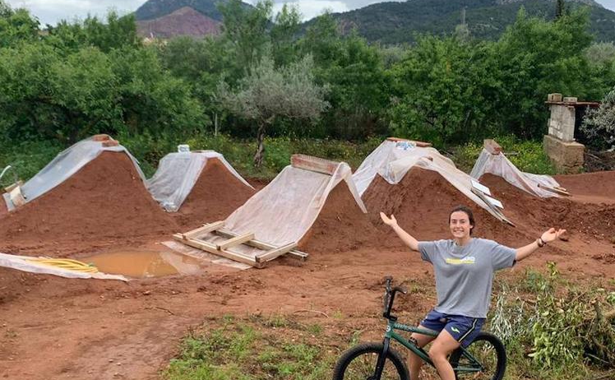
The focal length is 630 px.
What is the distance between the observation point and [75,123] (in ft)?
45.4

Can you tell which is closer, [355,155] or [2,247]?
[2,247]

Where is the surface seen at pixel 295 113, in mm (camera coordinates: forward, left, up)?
(16192, 302, 1945)

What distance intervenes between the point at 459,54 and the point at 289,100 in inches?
281

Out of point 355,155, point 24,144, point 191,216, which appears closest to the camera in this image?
point 191,216

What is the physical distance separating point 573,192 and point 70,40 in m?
13.6

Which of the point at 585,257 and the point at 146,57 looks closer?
the point at 585,257

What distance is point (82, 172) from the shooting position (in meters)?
10.9

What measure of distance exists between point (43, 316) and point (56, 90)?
7.28 meters

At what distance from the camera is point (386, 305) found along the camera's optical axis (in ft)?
13.6

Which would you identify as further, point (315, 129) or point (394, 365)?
point (315, 129)

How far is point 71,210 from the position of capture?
34.1 feet

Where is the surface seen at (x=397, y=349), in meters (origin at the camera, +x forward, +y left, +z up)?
(5.39, -0.77, -1.36)

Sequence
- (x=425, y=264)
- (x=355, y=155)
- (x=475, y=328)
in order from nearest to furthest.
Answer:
(x=475, y=328), (x=425, y=264), (x=355, y=155)

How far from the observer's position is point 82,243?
9829 mm

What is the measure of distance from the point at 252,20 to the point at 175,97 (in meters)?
6.92

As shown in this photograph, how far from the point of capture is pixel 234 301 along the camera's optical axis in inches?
281

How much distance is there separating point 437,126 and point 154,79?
9.54 m

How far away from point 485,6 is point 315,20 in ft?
125

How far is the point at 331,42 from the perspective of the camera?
68.1 ft

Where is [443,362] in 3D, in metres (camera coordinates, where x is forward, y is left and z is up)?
(4.09, -0.88, -1.12)

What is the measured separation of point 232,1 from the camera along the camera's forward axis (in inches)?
796

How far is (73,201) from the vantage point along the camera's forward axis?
10.5 meters
